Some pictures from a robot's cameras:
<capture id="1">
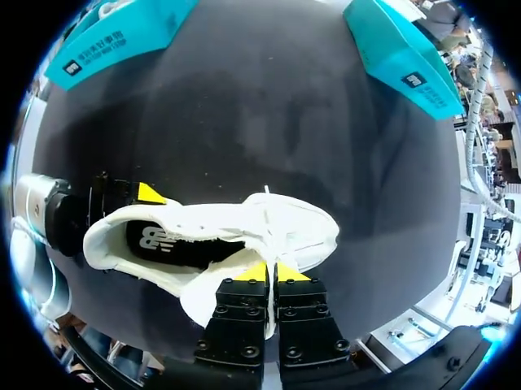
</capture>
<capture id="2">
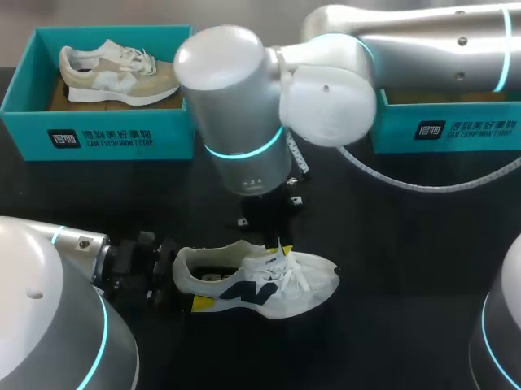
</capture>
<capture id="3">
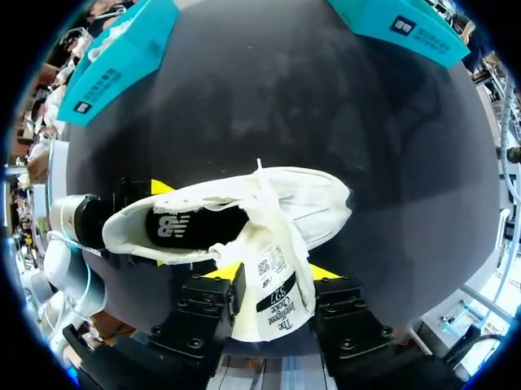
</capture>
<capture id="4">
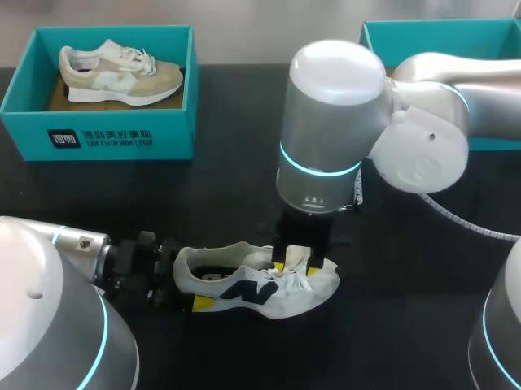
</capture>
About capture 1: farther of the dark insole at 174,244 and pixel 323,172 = Pixel 323,172
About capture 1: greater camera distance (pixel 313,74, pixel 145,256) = Pixel 313,74
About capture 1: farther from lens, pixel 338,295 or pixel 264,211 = Pixel 338,295
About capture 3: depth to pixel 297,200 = 0.162 metres
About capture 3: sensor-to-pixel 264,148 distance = 0.221 metres
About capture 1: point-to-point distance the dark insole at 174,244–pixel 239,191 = 0.107 metres
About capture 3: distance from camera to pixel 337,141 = 0.214 metres
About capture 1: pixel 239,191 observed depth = 0.222 metres
